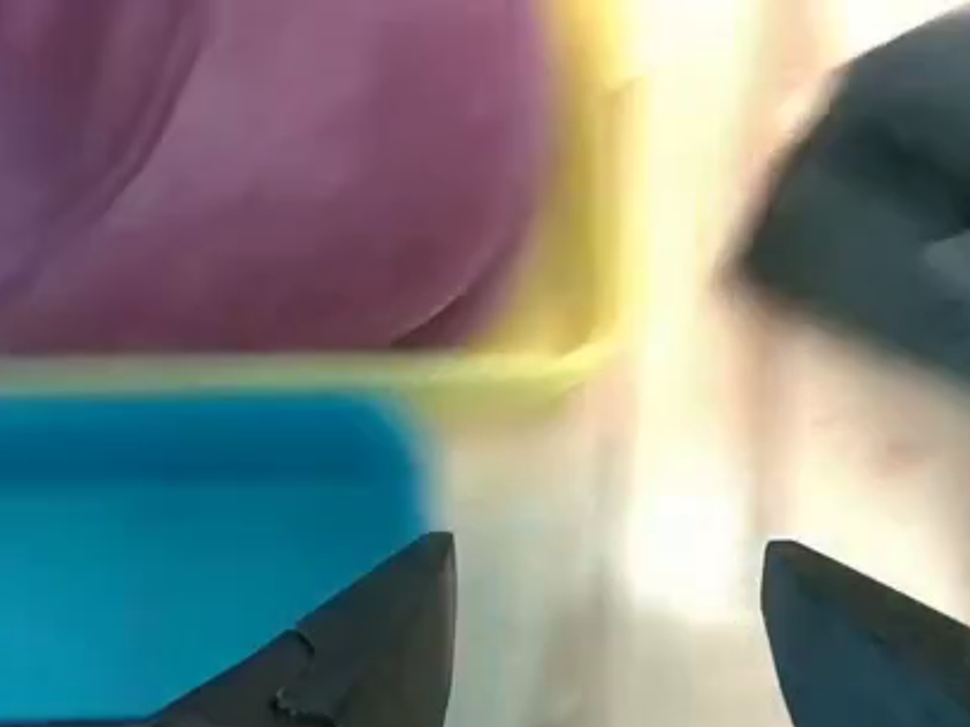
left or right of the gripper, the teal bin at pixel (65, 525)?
Looks like left.

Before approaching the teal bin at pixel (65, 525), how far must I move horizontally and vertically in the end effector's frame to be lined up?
Shift 140mm to the left and 37mm down.

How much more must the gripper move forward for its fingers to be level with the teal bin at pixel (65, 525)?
88mm.

